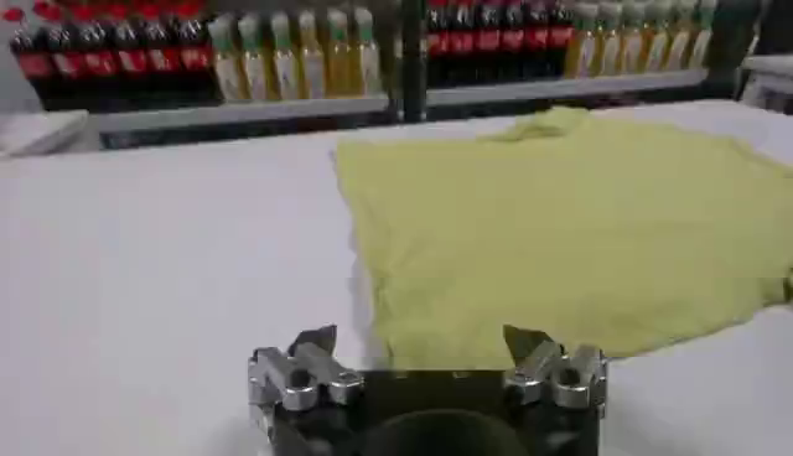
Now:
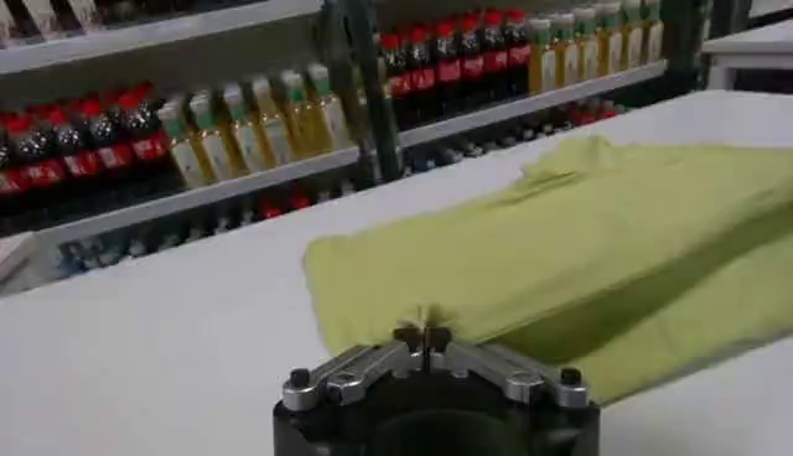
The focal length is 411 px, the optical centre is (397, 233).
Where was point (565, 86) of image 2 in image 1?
[599, 76]
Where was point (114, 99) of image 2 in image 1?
[170, 6]
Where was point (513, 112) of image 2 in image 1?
[542, 92]
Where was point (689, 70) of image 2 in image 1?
[727, 84]
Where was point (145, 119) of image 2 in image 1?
[196, 30]
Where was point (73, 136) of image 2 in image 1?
[130, 34]
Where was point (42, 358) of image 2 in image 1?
[96, 201]
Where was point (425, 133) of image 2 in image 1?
[453, 96]
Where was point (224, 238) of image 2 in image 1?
[251, 144]
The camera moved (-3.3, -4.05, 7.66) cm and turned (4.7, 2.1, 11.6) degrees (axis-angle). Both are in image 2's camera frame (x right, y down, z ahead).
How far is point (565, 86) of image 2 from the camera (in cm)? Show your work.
In image 1: (599, 76)
Lens distortion: small
Without the rotation = (599, 76) rotated by (-4.7, -2.1, -11.6) degrees = (544, 82)
Parallax in x = 544 - 565 = -21 px
Pixels from centre = 544 - 397 = 147 px
Depth = (focal length * move right - pixels from centre * move ahead) / parallax = (411 * (-3.3) - 147 * 7.66) / (-21) = (-1356.3 - 1126.02) / (-21) = -2482.32 / (-21) = 118.2 cm
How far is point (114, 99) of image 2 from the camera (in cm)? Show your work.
In image 1: (170, 6)
Lens distortion: small
Without the rotation = (170, 6) rotated by (-4.7, -2.1, -11.6) degrees = (121, 94)
Parallax in x = 121 - 114 = 7 px, too small to triangulate
Depth by eye ≈ 95.1 cm
